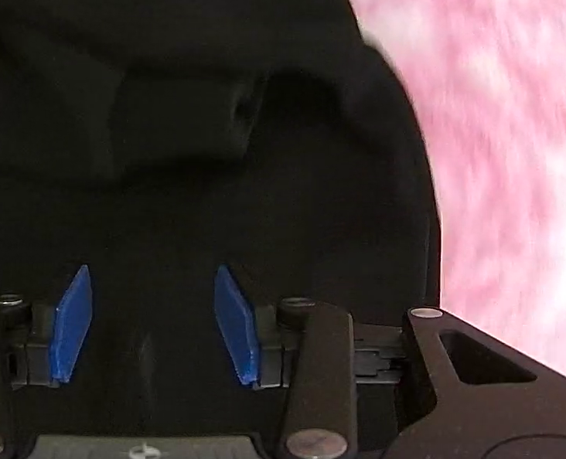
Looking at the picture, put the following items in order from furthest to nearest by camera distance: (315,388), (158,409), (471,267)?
(471,267) → (158,409) → (315,388)

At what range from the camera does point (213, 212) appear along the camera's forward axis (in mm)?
220

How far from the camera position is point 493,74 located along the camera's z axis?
0.253 metres

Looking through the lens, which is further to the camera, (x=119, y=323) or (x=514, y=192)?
(x=514, y=192)

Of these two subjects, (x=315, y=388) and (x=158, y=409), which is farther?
(x=158, y=409)

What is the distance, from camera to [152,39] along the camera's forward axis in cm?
22.1

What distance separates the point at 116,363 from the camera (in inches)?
7.15

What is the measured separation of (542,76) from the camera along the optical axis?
0.256m

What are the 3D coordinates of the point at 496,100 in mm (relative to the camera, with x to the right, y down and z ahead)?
(99, -54, 248)

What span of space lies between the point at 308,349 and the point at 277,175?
14.4cm

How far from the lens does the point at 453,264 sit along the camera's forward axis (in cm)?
22.1

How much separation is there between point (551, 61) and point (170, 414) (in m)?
0.233

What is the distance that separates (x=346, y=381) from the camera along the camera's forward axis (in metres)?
0.079

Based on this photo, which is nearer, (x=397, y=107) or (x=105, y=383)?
(x=105, y=383)

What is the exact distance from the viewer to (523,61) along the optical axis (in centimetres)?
25.8

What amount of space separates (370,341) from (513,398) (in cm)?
3.0

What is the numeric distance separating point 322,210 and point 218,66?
69 mm

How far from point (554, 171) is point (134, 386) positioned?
7.57 inches

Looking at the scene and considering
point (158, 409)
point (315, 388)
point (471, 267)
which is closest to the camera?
point (315, 388)

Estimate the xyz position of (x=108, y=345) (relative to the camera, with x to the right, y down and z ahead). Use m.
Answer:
(-0.056, 0.039, 0.183)

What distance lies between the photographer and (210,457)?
0.199 feet

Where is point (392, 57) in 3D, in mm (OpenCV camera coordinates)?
(51, -75, 251)
